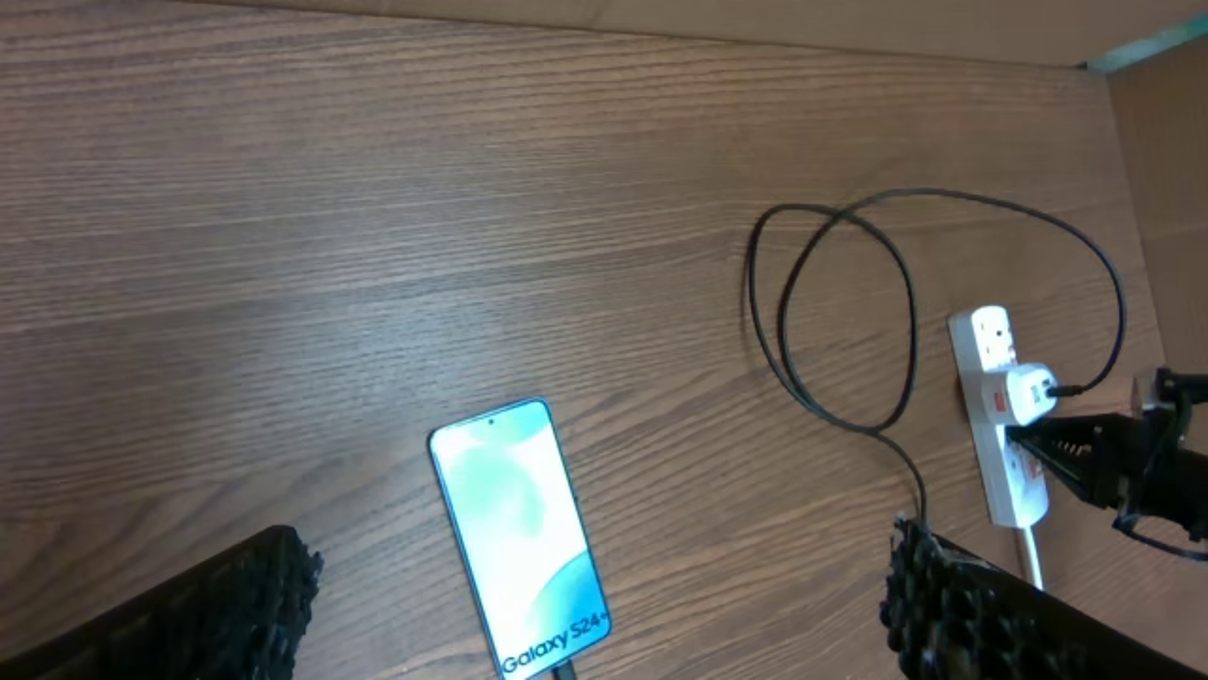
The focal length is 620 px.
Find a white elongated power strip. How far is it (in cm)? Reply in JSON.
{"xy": [984, 340], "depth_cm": 56.4}
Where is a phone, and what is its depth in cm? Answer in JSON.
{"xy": [497, 454], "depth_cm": 36.7}
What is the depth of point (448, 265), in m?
0.376
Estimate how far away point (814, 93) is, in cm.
53.6
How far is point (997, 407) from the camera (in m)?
0.545
